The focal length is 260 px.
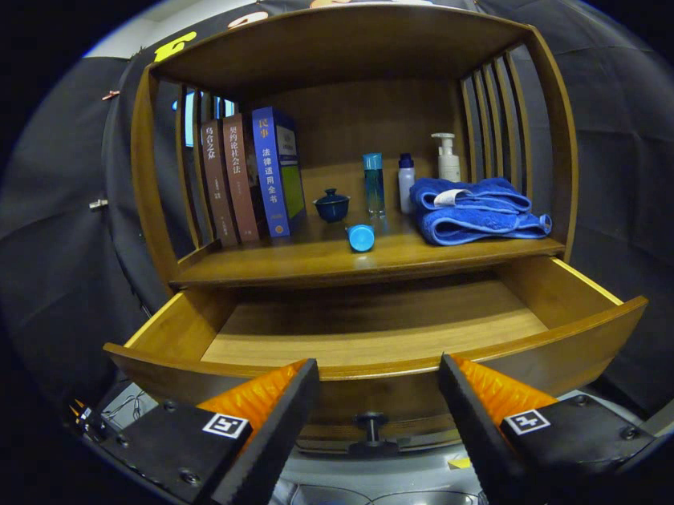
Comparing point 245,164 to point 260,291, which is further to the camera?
point 260,291

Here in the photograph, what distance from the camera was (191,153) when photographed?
36.5 cm

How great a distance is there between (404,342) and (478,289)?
0.559 ft

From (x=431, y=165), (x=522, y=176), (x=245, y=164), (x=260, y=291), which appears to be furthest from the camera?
(x=431, y=165)

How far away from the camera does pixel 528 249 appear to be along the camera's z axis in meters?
0.251

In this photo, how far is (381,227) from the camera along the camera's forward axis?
1.423ft

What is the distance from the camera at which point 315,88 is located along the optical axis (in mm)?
510

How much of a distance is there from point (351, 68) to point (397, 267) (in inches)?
18.90

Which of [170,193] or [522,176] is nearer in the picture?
[522,176]

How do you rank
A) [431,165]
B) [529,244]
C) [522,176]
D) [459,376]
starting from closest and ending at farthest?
[459,376]
[529,244]
[522,176]
[431,165]

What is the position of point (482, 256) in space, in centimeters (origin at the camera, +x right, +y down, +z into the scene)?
(15.9, 0.5, 25.7)

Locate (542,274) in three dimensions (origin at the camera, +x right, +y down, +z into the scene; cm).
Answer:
(26.5, 3.2, 26.5)

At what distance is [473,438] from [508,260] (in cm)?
25.2

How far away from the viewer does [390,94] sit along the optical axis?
1.631ft

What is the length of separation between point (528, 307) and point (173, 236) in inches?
48.74

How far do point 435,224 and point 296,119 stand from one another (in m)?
0.466

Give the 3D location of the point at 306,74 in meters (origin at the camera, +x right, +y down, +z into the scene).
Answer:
(-0.082, -0.425, 0.423)

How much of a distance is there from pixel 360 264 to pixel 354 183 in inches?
14.07

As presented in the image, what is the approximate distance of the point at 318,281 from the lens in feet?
0.944

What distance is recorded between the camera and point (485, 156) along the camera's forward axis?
0.435 meters

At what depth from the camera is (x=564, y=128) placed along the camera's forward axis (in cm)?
18.4

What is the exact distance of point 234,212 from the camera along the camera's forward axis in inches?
17.63

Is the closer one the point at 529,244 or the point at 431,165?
the point at 529,244
